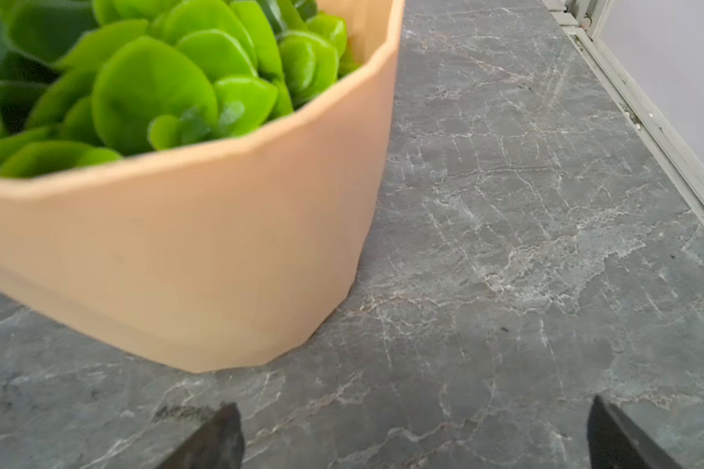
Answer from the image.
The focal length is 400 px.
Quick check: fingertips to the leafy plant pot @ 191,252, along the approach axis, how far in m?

0.007 metres.

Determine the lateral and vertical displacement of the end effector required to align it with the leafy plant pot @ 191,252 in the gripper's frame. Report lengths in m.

0.046 metres left, 0.043 metres up.

